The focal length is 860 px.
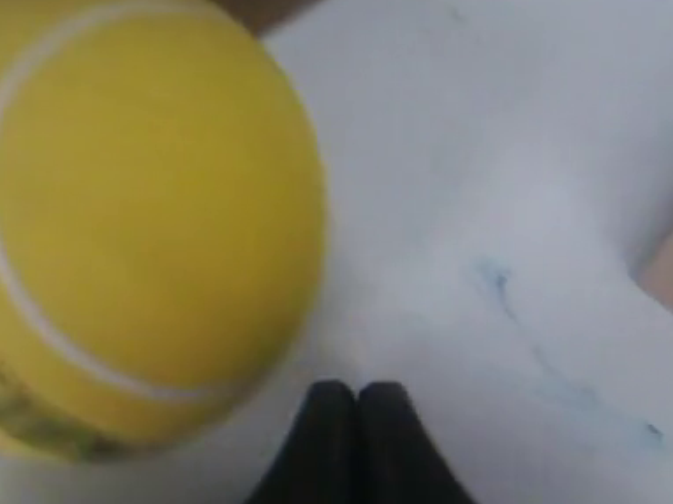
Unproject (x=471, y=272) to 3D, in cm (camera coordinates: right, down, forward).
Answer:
(2.4, 0.4, 15.6)

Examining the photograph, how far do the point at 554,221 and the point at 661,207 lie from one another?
2.4cm

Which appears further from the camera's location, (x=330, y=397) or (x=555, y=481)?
(x=555, y=481)

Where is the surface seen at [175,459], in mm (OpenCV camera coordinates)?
(-23, 30, 126)

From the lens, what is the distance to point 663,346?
0.15m

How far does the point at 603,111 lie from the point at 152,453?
0.12m

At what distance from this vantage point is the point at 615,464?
0.14 metres

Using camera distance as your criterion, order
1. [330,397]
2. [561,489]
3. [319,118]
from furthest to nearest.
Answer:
[319,118] > [561,489] > [330,397]

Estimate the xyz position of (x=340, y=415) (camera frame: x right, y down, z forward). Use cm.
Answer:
(0.1, 1.9, 10.5)

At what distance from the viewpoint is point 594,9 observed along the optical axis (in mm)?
208

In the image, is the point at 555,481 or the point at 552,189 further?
the point at 552,189

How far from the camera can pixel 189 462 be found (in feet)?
0.42

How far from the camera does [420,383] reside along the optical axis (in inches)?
5.61

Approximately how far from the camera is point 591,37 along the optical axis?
0.659 feet

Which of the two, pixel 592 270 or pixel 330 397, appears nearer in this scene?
pixel 330 397

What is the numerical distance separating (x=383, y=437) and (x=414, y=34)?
11.4 cm

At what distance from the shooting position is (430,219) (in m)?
0.16

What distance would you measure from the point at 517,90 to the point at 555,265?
45 millimetres

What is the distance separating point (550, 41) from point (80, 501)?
0.14 meters

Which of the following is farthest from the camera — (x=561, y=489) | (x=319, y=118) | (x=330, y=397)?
(x=319, y=118)

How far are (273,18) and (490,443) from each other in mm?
94

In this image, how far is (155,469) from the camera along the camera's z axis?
0.12 m

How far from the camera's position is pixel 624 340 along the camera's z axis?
15.4 cm
